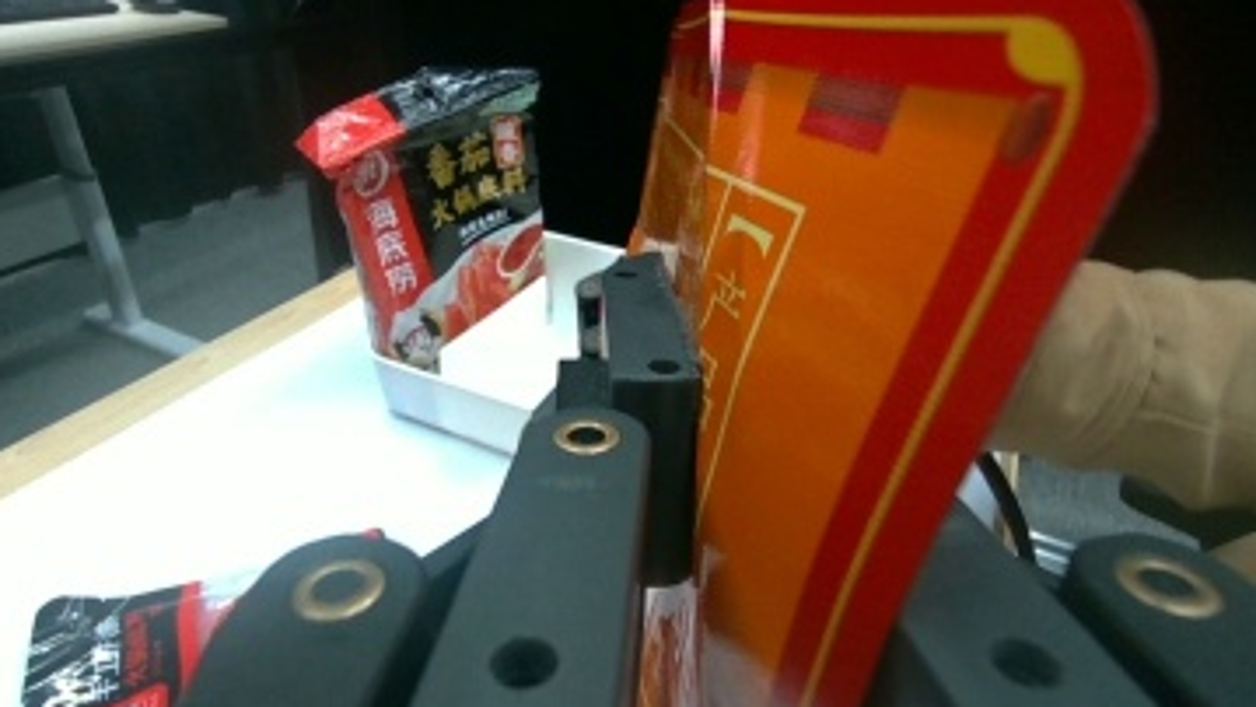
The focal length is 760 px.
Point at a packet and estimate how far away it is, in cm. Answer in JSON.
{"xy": [425, 148], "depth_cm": 44.3}
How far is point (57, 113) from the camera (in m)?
1.481
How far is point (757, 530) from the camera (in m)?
0.074
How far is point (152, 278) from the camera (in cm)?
196.3
